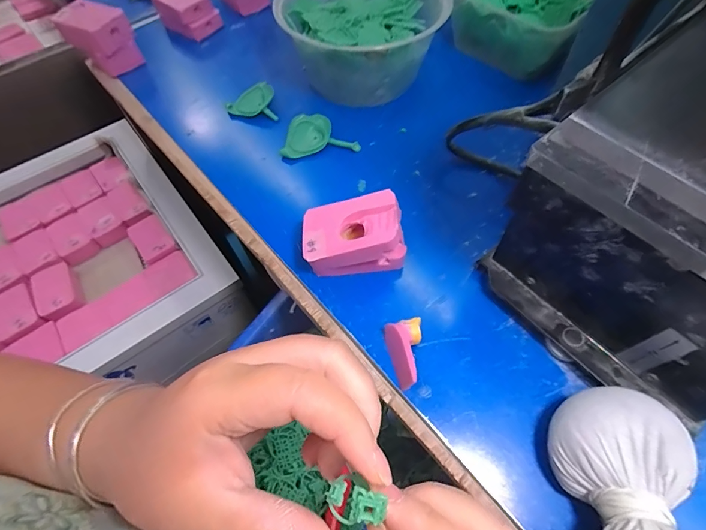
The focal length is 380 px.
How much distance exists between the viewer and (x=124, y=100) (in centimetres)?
41.7

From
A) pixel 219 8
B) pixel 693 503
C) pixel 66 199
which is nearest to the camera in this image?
pixel 693 503

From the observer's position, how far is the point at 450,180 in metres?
0.34

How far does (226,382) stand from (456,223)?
238 mm

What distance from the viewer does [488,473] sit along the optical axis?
22.5cm

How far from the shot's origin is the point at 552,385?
248 millimetres

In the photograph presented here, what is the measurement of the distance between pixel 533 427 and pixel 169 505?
20.2 cm

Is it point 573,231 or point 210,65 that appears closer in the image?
point 573,231

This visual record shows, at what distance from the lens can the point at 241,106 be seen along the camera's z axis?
0.40 metres

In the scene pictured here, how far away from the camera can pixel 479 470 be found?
22.6cm

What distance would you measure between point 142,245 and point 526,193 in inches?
21.60

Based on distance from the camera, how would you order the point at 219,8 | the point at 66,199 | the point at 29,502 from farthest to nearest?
the point at 66,199 > the point at 219,8 > the point at 29,502

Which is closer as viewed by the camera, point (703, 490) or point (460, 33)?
point (703, 490)

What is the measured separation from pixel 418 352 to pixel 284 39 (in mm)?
408

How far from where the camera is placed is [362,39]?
33.6 cm

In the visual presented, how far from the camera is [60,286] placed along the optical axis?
50.5 centimetres

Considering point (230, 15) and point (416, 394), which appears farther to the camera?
point (230, 15)

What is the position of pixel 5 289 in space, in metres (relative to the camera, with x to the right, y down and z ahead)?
(-0.453, 0.032, 0.498)

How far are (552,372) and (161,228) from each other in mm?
549

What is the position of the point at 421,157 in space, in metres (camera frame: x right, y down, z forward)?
(0.064, -0.101, 0.359)

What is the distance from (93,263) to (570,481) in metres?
0.60

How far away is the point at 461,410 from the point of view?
24.2cm

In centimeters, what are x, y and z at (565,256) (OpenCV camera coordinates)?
(12.4, -0.5, 22.3)
